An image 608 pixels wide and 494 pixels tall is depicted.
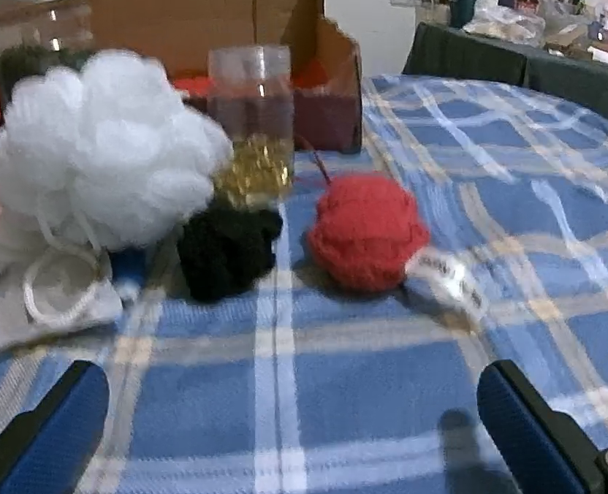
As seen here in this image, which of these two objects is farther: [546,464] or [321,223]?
[321,223]

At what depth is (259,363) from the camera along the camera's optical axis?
0.133m

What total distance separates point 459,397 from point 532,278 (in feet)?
0.239

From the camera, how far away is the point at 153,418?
0.114m

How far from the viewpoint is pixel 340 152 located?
0.287 meters

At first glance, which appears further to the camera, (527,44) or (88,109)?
(527,44)

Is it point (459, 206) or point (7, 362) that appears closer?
point (7, 362)

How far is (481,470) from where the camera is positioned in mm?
99

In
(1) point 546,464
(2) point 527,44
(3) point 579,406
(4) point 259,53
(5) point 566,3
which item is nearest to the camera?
(1) point 546,464

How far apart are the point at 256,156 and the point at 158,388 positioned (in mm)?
123

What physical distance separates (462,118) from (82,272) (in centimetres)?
33.5

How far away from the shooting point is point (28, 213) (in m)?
0.136

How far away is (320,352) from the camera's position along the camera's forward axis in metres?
0.138

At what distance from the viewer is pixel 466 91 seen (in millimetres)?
464

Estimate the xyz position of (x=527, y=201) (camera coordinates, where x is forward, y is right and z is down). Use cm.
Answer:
(21.4, 11.8, -2.3)

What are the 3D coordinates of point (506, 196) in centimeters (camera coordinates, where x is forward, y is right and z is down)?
(22.0, 10.7, -2.6)

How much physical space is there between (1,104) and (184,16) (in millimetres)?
333

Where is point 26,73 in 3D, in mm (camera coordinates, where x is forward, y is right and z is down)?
(166, -127, -79)

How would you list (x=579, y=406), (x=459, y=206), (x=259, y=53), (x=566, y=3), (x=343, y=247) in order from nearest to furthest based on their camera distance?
(x=579, y=406) → (x=343, y=247) → (x=259, y=53) → (x=459, y=206) → (x=566, y=3)

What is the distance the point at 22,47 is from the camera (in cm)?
16.0

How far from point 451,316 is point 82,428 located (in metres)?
0.123

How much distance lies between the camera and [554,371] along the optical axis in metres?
0.126
